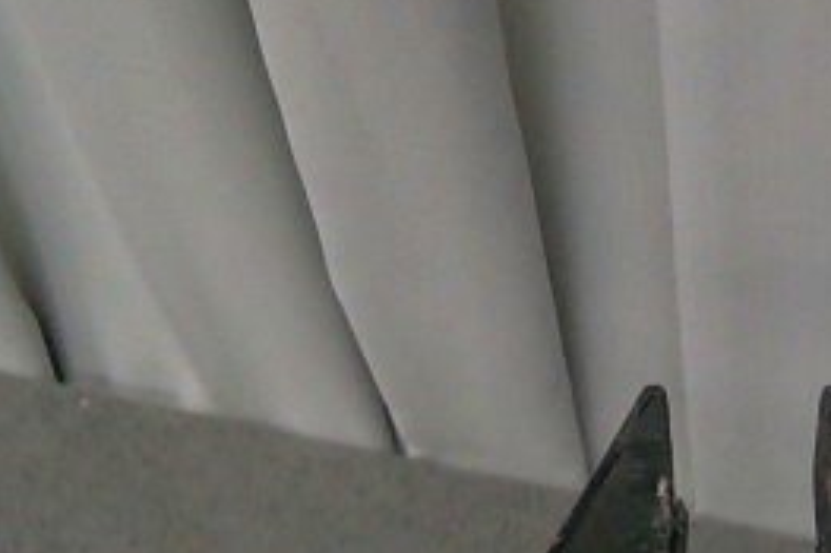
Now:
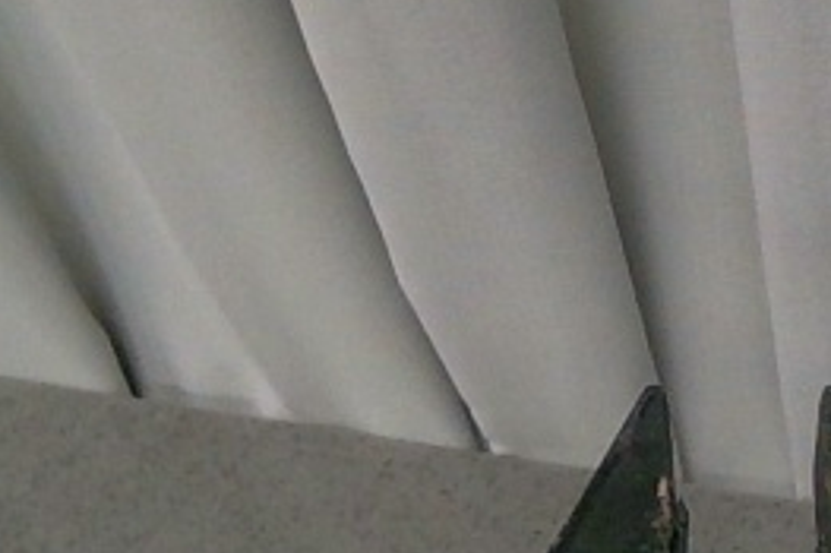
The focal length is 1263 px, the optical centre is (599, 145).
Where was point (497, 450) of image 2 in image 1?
[413, 453]
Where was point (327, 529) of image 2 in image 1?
[242, 520]
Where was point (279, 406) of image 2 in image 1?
[203, 399]
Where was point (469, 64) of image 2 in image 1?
[414, 78]
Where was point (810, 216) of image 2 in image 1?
[722, 242]
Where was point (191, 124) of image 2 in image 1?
[141, 118]
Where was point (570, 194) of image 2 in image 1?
[500, 208]
